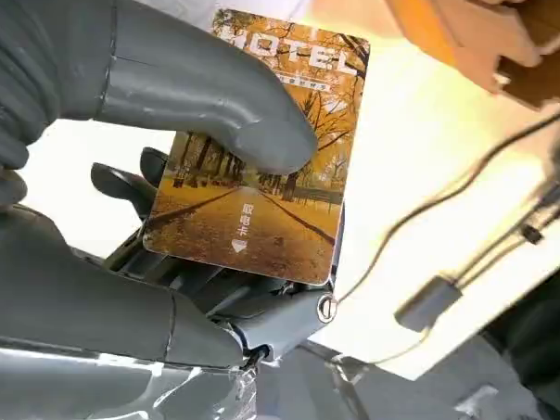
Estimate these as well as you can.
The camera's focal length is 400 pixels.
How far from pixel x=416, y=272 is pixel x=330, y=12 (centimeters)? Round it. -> about 27 centimeters
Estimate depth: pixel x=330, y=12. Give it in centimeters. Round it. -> about 22 centimeters
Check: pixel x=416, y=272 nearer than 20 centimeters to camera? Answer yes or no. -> no
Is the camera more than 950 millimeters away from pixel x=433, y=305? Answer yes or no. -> no
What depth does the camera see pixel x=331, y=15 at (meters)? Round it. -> about 0.23 meters
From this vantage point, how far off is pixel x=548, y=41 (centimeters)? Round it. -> about 13 centimeters
